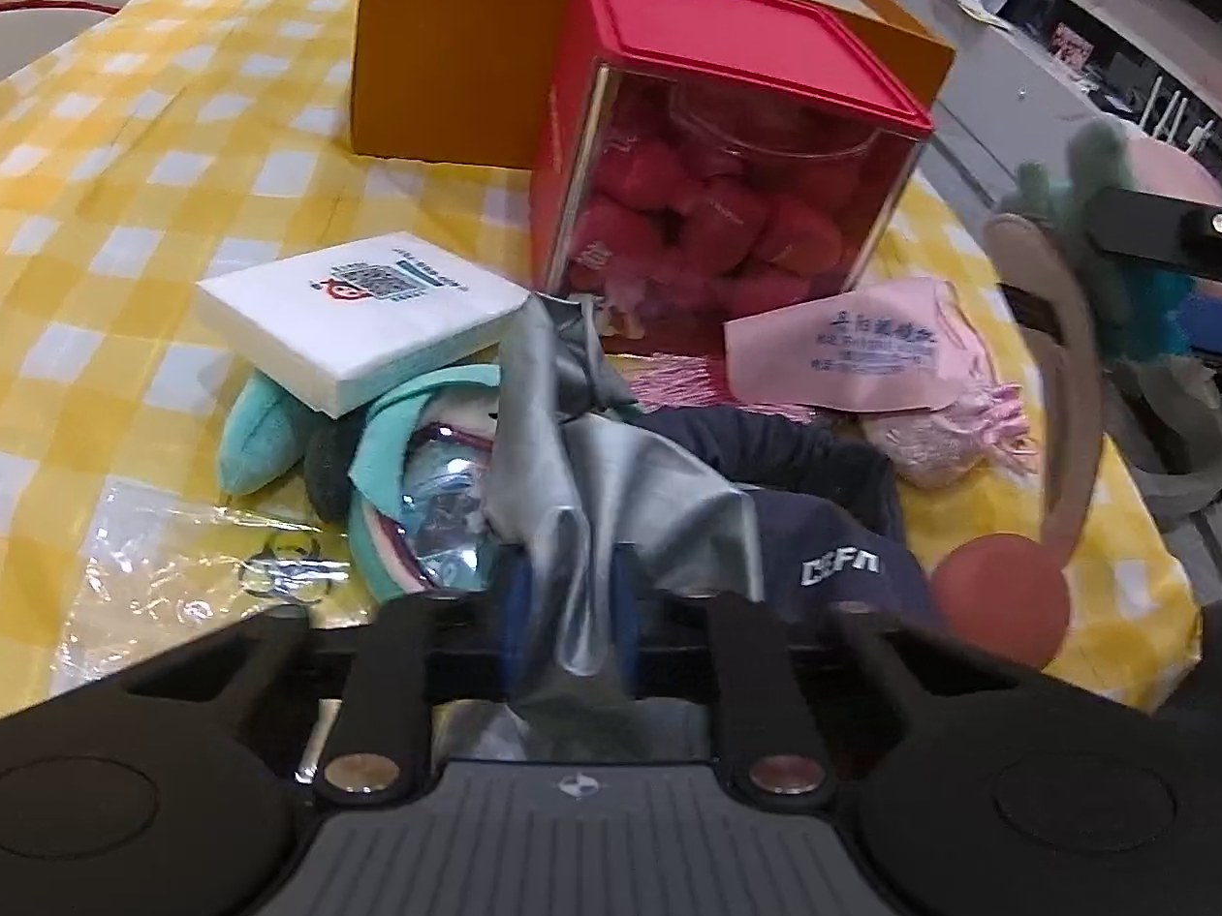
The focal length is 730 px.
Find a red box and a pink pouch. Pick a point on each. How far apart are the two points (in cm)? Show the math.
Red box: at (727, 157), depth ≈ 21.3 cm
Pink pouch: at (899, 345), depth ≈ 23.8 cm
Offset across the image ≈ 8.8 cm
Depth offset = 23.8 - 21.3 = 2.5 cm
Distance = sqrt(offset across the image^2 + depth offset^2) = sqrt(8.8^2 + 2.5^2) = 9.1 cm
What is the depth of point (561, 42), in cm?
28.1
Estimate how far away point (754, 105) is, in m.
0.20
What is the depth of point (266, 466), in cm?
18.6
